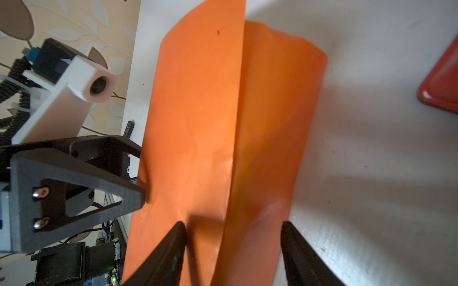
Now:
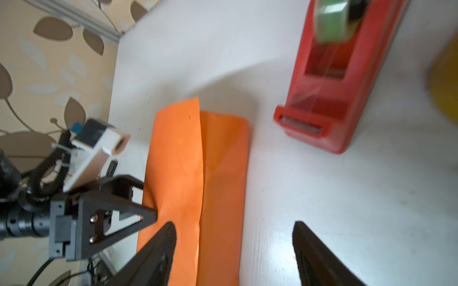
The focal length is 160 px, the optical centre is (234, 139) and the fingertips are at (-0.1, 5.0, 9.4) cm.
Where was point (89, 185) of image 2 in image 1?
[55, 142]
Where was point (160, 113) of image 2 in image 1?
[171, 32]
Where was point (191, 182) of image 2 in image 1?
[207, 172]
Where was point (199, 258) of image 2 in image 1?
out of view
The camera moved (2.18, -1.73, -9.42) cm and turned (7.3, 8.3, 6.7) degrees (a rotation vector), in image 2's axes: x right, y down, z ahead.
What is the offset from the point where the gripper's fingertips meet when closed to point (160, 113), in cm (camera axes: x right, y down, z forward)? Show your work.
Match in image 1: (171, 32)
Lens distortion: small
Without the rotation = (171, 32) rotated by (-7.3, -8.3, -6.7) degrees = (137, 62)
Parallax in y = 62 - 113 = -51 px
Pixels from centre = 62 - 139 = -77 px
Depth = (focal length · move down - pixels from centre · move ahead) / parallax = (160 · (-1.73) - (-77) · (-9.42)) / (-51) = (-276.8 - 725.34) / (-51) = -1002.14 / (-51) = 19.6 cm
Right of the camera ≈ -9.0 cm
Down from the camera ≈ -3.0 cm
Offset = (right, down, depth) - fingertips = (-9.0, -3.0, 19.6) - (-0.1, 5.0, 9.4) = (-8.9, -8.0, 10.2) cm
Between the fingers? no
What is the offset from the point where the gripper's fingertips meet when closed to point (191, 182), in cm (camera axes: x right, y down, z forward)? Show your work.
Match in image 1: (207, 172)
Lens distortion: small, but non-square pixels can throw off triangulation
Depth by eye ≈ 16.6 cm
Right of the camera ≈ -4.4 cm
Down from the camera ≈ 4.3 cm
Offset = (right, down, depth) - fingertips = (-4.4, 4.3, 16.6) - (-0.1, 5.0, 9.4) = (-4.3, -0.7, 7.2) cm
Between the fingers? no
